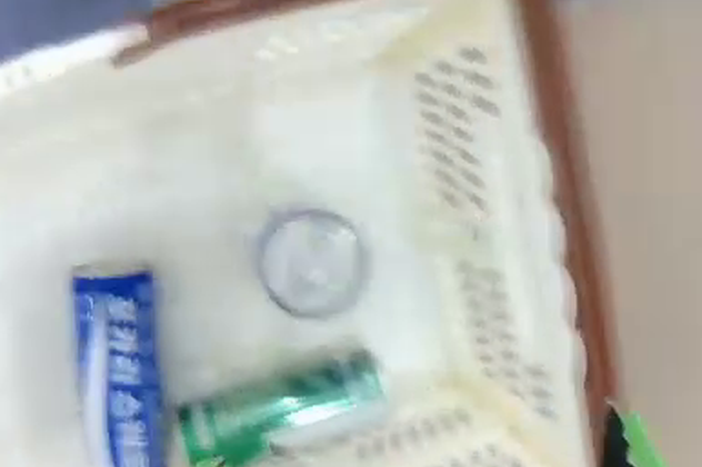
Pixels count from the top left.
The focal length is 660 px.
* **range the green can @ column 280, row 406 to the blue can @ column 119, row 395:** 10 cm
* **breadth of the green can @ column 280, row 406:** 5 cm
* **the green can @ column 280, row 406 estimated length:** 13 cm
